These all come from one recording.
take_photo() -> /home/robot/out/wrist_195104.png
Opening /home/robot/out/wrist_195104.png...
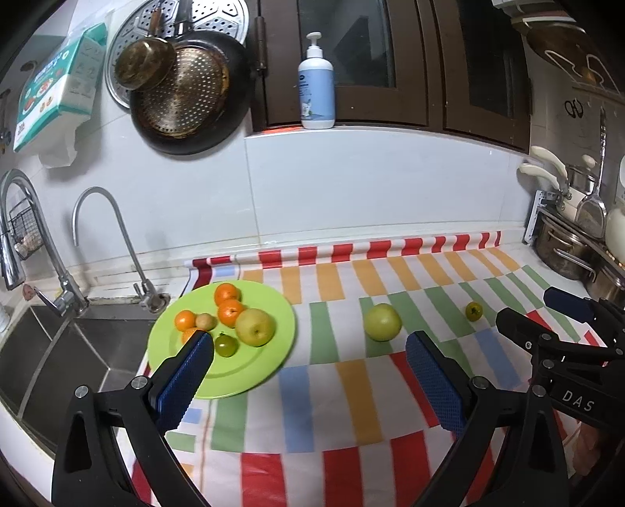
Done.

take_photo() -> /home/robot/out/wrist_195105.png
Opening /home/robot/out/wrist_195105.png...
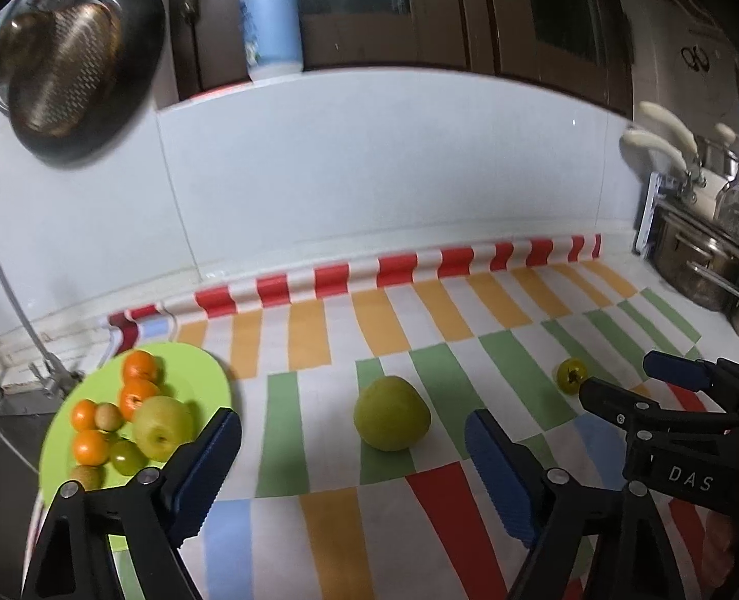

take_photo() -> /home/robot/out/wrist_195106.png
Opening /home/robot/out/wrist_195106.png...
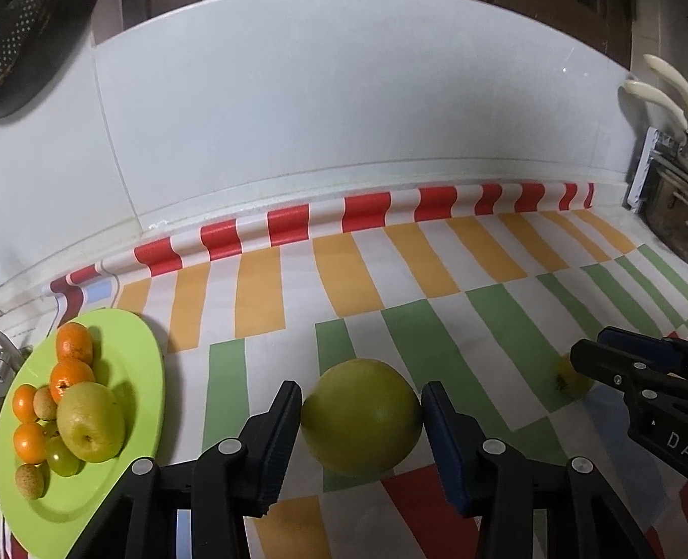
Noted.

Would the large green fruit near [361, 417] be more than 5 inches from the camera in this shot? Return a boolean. False
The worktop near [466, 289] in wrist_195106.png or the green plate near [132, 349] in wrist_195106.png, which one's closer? The green plate
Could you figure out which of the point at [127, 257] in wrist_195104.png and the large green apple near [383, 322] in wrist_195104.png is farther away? The point at [127, 257] in wrist_195104.png
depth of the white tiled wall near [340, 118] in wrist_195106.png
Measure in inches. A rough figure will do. ~10 inches
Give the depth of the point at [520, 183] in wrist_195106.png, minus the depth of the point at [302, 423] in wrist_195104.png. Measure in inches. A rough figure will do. 4 inches
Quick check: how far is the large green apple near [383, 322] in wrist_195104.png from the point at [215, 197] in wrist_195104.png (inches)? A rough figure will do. ~14 inches
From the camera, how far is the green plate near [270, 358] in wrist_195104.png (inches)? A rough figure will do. ~11 inches
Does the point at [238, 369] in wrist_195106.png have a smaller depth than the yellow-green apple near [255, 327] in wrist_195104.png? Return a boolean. True
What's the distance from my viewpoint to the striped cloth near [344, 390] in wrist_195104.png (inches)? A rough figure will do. ~10 inches
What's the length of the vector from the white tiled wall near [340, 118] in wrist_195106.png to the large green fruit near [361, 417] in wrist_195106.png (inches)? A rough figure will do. ~10 inches
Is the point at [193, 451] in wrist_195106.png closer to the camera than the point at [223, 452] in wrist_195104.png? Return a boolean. True
